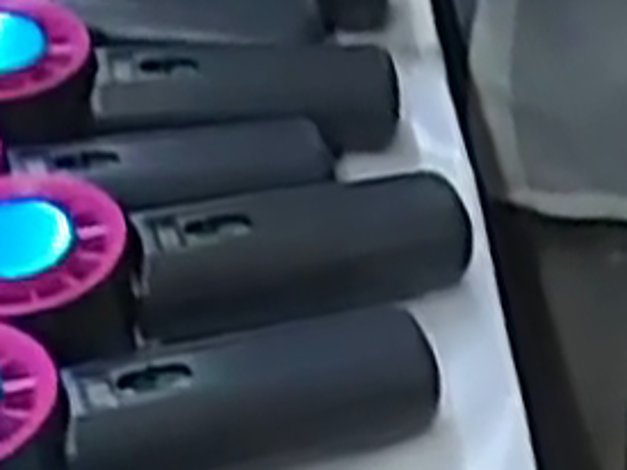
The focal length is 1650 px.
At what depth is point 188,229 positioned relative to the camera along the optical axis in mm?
480

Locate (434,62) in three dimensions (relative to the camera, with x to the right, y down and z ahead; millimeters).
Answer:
(45, -64, 607)

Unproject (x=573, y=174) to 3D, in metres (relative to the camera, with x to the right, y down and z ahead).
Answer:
(0.138, -0.032, 0.868)

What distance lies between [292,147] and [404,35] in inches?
4.42

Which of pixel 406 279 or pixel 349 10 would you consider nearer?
pixel 406 279

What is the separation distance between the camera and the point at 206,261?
1.558ft

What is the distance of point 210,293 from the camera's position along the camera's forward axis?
0.475 m

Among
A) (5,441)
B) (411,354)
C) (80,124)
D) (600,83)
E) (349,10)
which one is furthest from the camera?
(600,83)

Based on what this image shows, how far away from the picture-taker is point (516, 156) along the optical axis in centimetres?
86.3

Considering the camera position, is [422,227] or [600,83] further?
[600,83]

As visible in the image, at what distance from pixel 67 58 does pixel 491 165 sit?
1.301 ft

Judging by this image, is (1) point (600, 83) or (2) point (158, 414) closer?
(2) point (158, 414)

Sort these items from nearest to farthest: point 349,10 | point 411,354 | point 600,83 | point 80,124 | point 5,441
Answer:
point 5,441 < point 411,354 < point 80,124 < point 349,10 < point 600,83

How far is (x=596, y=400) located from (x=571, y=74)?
0.293 m

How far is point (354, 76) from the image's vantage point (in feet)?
1.835

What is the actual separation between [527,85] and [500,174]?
7.9 centimetres

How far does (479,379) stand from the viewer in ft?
1.560

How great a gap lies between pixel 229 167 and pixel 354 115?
6.5 cm

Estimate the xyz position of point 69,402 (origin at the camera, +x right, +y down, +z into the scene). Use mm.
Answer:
(-62, 42, 426)

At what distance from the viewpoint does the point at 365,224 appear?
49.0cm

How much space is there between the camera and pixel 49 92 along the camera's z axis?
522mm

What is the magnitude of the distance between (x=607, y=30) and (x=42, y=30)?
338 mm

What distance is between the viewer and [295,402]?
0.448m
